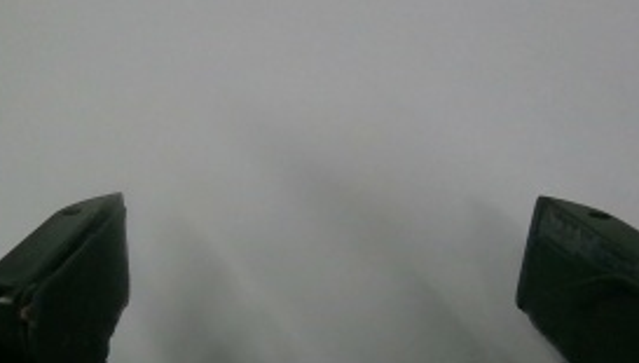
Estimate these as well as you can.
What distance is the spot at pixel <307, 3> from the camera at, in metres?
0.19

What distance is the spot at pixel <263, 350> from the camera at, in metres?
0.12

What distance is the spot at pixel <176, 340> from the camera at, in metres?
0.12

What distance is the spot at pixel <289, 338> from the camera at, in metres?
0.12

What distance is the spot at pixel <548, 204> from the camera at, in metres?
0.09

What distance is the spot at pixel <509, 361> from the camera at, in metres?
0.11

